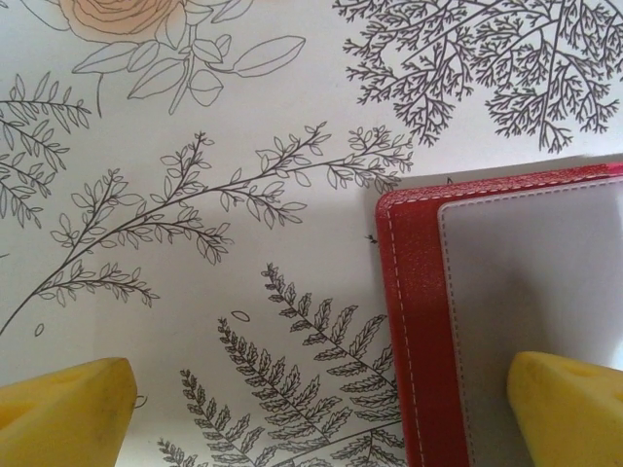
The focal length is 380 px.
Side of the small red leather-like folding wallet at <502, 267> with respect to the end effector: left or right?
right
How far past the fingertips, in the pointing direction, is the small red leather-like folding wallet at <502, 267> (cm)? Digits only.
1.2
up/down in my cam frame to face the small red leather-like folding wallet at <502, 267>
up
